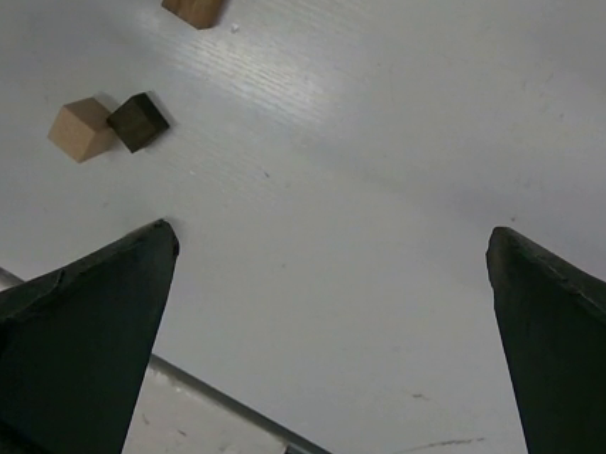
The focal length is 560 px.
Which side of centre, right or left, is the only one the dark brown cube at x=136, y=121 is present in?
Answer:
Left
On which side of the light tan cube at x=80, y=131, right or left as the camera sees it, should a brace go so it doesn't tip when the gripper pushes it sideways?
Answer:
Left
